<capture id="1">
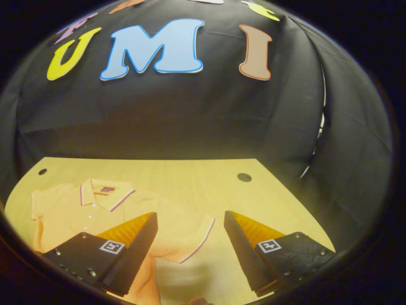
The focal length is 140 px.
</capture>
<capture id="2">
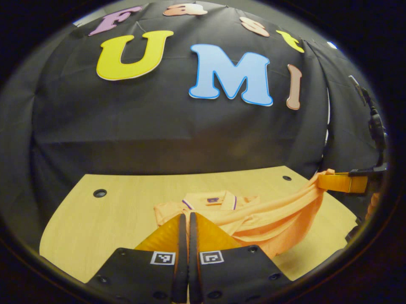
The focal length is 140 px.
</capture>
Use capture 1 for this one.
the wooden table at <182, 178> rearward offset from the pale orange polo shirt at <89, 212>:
21.5 centimeters
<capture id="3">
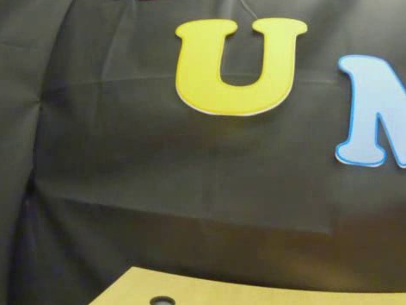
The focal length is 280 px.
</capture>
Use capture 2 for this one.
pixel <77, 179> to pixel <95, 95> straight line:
49.8 centimeters
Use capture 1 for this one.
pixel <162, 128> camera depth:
45.0 centimeters
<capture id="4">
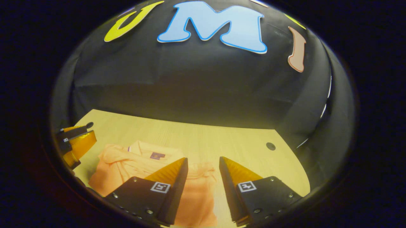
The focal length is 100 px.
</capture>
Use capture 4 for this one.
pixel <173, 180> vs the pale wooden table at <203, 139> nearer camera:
pixel <173, 180>
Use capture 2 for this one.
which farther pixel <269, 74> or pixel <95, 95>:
pixel <269, 74>
